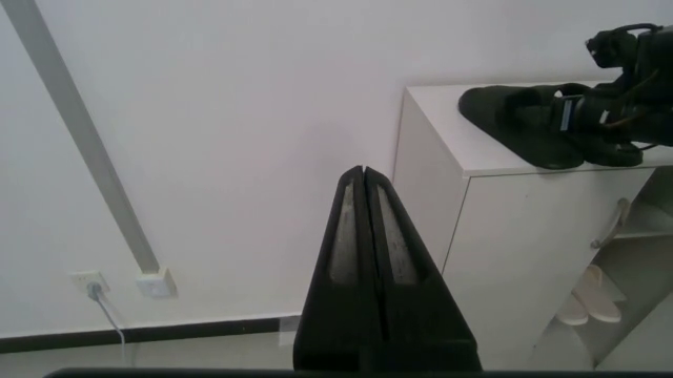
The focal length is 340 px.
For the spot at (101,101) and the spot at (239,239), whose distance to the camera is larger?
The spot at (239,239).
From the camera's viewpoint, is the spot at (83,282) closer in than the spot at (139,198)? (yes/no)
No.
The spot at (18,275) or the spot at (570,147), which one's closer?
The spot at (570,147).
